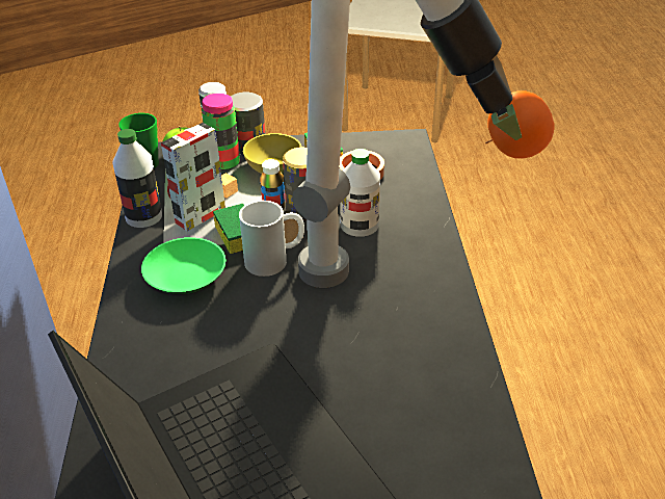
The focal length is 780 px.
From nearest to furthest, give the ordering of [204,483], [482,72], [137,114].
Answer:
1. [482,72]
2. [204,483]
3. [137,114]

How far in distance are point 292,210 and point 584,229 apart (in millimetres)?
1617

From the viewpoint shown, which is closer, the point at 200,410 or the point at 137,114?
the point at 200,410

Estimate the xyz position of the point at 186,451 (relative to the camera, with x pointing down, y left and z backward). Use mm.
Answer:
(268, 193, -1035)

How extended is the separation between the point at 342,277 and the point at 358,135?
0.471m

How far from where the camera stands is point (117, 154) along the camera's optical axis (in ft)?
4.445

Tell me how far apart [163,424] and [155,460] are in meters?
0.118

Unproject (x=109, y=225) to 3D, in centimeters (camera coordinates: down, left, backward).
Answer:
(-8.7, 79.6, -278.9)

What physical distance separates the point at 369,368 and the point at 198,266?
0.365 meters

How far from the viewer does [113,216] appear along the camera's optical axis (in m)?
2.827

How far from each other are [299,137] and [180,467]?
0.839m

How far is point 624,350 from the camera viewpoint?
7.510 feet

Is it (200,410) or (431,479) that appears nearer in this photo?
(431,479)

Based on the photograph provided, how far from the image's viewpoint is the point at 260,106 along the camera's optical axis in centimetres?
155.5

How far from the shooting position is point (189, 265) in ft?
4.396

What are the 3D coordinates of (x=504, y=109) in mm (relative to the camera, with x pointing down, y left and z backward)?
(-162, -199, -903)

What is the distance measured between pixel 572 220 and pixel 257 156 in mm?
1557

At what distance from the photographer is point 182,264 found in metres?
1.342

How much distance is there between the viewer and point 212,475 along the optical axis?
1006mm

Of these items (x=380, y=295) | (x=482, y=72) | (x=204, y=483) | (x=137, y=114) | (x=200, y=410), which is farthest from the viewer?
(x=137, y=114)

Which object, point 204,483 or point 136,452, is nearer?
point 136,452

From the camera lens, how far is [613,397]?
84.88 inches

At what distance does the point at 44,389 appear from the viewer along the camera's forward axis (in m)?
1.885
